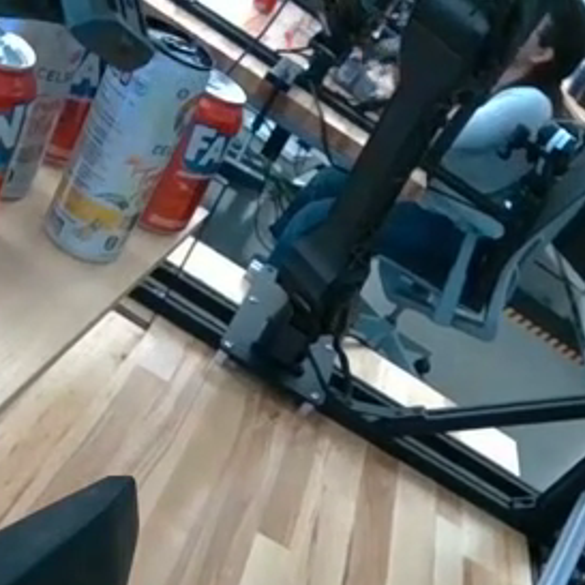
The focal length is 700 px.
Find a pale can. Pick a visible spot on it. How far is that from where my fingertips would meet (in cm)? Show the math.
Where the fingertips would meet: at (379, 508), depth: about 11.0 cm
Pale can: at (146, 99), depth: about 40.8 cm
Forward = object depth - fingertip depth = 40.8 - 11.0 = 29.8 cm
Right of the fingertips: about -11.0 cm
Down from the fingertips: about -18.9 cm
Total distance = sqrt(forward^2 + right^2 + down^2) = sqrt(29.8^2 + (-11.0)^2 + (-18.9)^2) = 37.0 cm
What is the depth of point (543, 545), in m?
0.819
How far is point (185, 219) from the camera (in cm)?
56.8
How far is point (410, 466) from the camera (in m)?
0.799
